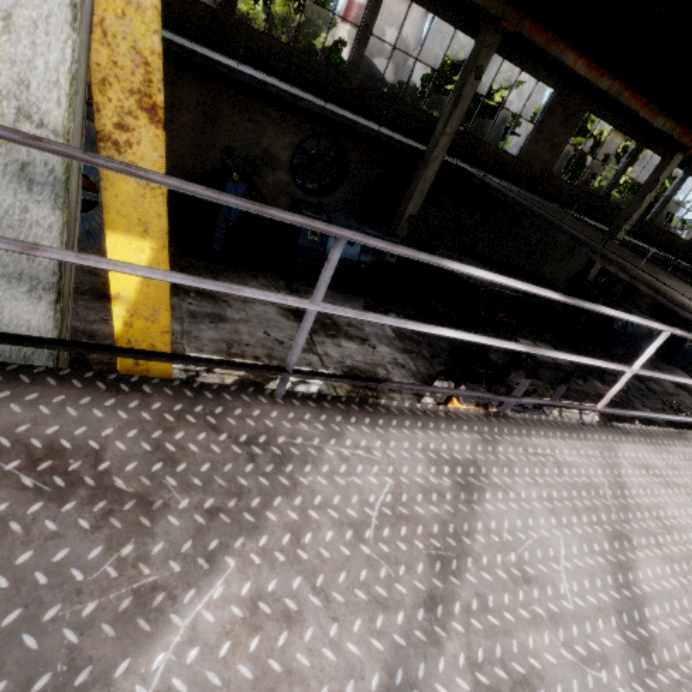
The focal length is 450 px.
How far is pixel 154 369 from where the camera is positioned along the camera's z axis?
2981 mm

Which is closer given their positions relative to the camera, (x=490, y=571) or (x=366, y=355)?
(x=490, y=571)

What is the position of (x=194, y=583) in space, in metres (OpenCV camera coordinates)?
(-0.35, 0.55, 1.01)

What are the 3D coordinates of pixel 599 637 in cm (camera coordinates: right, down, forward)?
(78, 90, 133)

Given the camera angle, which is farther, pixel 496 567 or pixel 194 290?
pixel 194 290

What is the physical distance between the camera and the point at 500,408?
869 cm

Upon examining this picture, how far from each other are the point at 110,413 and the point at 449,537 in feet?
3.69

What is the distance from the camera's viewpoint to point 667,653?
1380 mm

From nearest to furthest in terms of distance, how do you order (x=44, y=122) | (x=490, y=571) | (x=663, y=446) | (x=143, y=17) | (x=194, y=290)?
1. (x=44, y=122)
2. (x=490, y=571)
3. (x=143, y=17)
4. (x=663, y=446)
5. (x=194, y=290)

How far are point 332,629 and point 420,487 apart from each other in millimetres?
635

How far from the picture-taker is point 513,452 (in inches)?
79.3

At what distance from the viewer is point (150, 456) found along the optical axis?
1256 millimetres

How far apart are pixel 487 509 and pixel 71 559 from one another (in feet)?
4.30

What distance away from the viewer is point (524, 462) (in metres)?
1.98

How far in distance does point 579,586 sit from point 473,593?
463mm

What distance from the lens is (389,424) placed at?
5.99 feet

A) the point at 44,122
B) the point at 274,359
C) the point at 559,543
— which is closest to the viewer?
the point at 44,122

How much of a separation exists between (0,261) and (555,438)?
7.80 ft

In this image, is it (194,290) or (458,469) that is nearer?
(458,469)

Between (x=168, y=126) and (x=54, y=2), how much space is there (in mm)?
15810

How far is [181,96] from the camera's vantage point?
14392 millimetres

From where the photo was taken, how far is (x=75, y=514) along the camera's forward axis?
104 centimetres

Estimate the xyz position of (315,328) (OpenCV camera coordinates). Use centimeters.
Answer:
(-73, -39, 1101)
